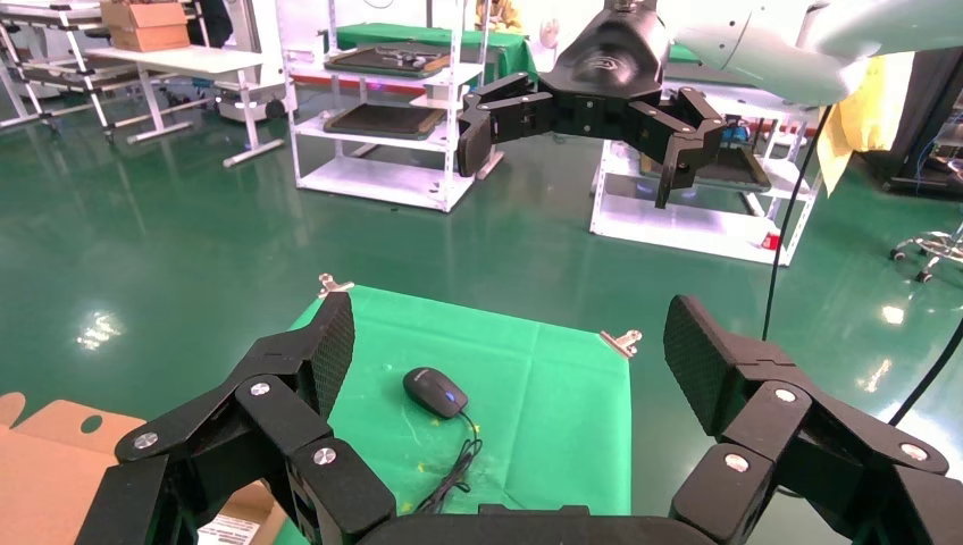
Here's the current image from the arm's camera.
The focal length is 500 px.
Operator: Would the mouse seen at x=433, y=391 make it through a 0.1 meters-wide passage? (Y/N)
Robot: Y
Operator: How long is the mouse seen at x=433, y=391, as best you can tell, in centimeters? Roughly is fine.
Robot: Approx. 9 centimeters
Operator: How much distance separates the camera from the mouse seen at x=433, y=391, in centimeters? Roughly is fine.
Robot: Approx. 67 centimeters
